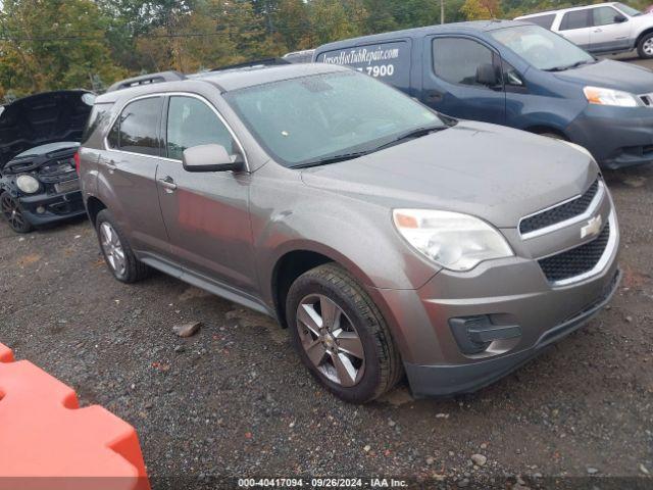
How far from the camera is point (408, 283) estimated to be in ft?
7.66

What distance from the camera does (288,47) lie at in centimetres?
4384

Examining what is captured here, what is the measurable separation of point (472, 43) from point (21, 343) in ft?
17.5

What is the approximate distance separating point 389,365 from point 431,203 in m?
0.79

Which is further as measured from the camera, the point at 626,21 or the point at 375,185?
the point at 626,21

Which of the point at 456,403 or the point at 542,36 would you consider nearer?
the point at 456,403

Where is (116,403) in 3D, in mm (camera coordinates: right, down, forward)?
(-1251, 946, 3207)

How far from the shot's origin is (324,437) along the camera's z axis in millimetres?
2666

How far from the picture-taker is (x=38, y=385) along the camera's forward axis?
6.71 feet

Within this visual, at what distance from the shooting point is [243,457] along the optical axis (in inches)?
103

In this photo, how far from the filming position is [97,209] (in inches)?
195

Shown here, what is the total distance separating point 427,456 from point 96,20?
27.7 m

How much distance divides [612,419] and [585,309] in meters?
0.51

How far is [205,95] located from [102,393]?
6.45ft

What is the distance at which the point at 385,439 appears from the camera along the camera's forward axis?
102 inches

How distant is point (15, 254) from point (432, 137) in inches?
220

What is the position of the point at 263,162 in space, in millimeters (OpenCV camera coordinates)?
(-351, -459, 3004)

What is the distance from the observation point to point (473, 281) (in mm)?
2271

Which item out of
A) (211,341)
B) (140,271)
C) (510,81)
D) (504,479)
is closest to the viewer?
(504,479)

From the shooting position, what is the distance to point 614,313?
129 inches

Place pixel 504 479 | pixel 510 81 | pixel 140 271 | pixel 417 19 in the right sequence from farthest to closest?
pixel 417 19 > pixel 510 81 > pixel 140 271 > pixel 504 479

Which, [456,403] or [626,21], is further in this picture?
[626,21]

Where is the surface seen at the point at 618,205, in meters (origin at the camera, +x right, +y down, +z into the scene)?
(2.72, -0.37, 5.01)
